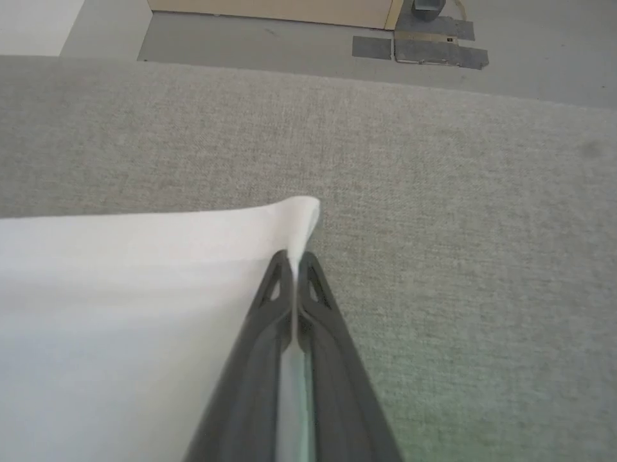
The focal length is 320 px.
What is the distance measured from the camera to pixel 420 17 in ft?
2.07

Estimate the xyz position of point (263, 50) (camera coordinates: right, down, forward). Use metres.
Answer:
(-0.086, -0.347, 0.599)

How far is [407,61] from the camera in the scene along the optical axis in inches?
23.88

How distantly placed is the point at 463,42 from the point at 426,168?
655mm

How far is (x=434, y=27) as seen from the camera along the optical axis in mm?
631

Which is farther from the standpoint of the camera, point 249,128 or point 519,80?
point 519,80

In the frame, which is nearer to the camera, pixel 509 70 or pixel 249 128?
pixel 249 128

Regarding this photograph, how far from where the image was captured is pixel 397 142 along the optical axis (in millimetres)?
132

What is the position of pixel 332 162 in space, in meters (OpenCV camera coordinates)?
(0.009, -0.027, 0.124)

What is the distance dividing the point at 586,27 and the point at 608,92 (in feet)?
0.52

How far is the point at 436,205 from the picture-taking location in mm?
117

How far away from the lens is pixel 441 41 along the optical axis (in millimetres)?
625

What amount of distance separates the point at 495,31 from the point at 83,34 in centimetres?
74.0

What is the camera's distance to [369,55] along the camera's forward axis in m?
0.60

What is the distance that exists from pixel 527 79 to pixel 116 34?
0.76 meters

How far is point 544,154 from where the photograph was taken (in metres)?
0.13

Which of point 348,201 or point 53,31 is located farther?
point 53,31

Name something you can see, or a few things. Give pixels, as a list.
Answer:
- garment (298, 221)
- wooden board (269, 9)
